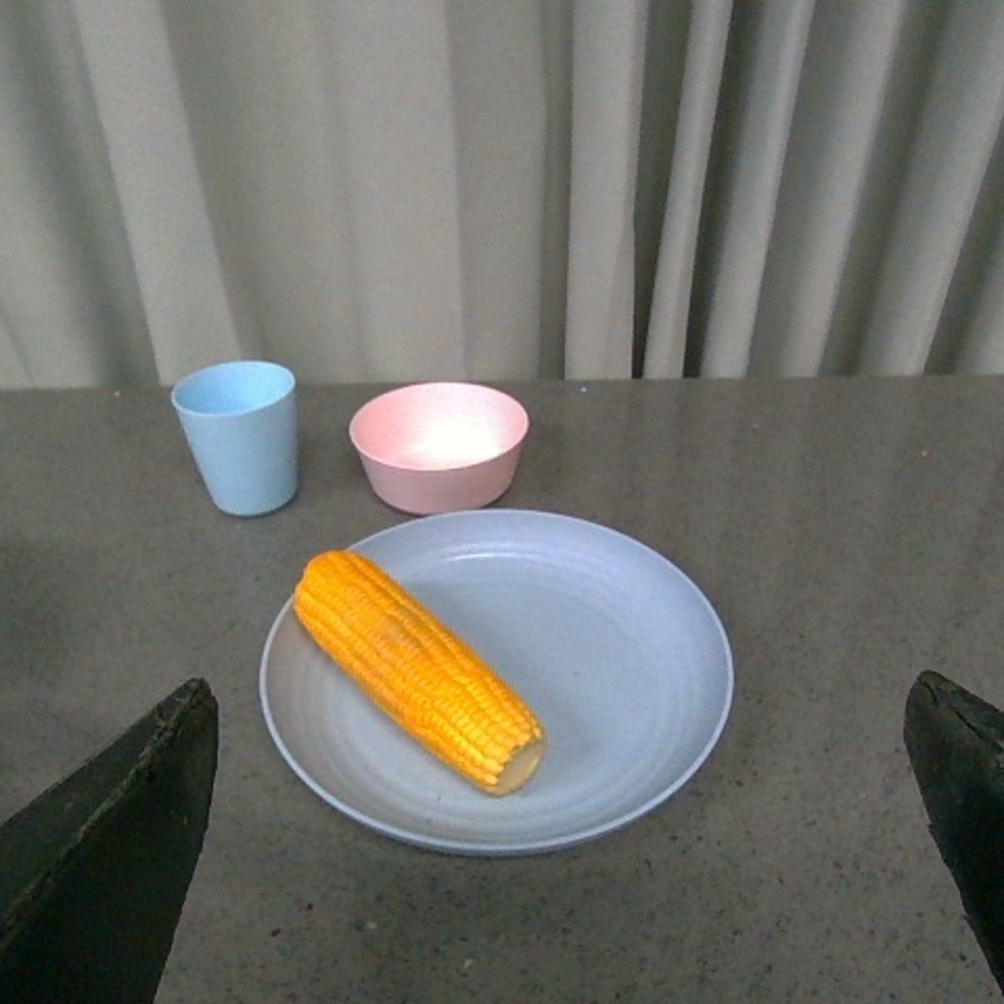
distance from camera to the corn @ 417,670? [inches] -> Approximately 14.6 in
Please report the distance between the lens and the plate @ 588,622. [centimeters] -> Approximately 45.6 cm
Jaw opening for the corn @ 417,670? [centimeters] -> Approximately 4.6 cm
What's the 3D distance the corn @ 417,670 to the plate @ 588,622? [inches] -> Approximately 4.8 in
